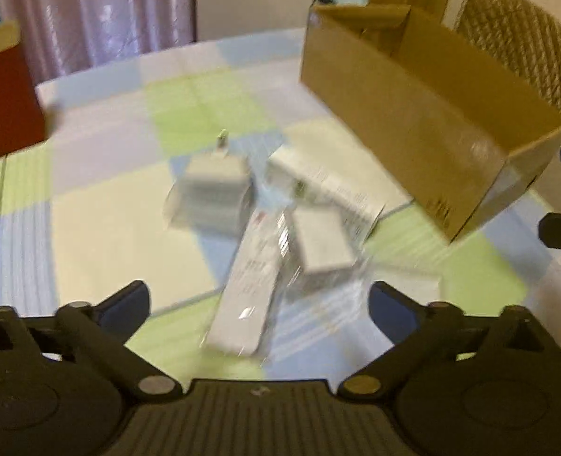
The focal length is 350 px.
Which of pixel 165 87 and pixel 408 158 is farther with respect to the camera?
pixel 165 87

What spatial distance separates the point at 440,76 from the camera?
0.50m

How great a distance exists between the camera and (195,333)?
0.27 m

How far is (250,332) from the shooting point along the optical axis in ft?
0.85

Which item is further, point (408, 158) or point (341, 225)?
point (408, 158)

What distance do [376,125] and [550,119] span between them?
9.96 inches

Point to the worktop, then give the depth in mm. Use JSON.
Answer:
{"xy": [81, 229], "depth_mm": 314}

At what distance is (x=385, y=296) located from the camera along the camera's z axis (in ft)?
0.41

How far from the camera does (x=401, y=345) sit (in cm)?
7.8

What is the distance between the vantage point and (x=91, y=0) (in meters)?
0.99

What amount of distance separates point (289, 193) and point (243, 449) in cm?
32.8

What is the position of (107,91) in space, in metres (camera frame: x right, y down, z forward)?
(-0.260, -0.202, 0.453)

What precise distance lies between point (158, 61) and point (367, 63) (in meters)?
0.36

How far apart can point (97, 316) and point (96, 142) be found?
0.37 metres

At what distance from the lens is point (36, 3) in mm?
863

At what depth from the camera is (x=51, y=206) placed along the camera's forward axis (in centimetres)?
32.3

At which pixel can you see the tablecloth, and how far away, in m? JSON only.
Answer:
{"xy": [90, 201], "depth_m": 0.336}

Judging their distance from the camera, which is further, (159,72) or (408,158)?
(159,72)

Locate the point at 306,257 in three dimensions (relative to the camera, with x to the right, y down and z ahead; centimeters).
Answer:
(2.0, 2.3, 27.5)
